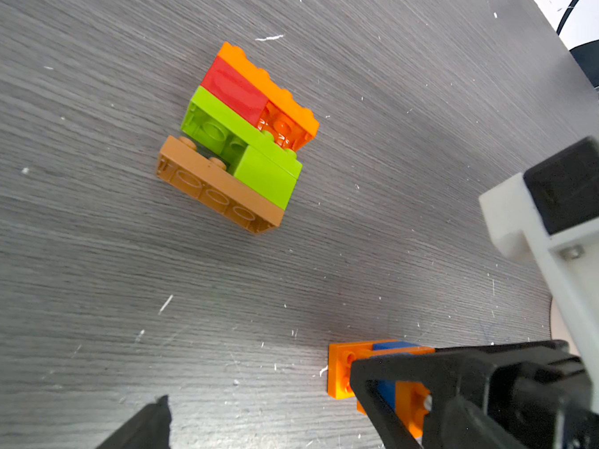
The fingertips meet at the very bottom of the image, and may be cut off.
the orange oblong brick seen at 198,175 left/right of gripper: left
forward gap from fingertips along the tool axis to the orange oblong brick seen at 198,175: 7.7 cm
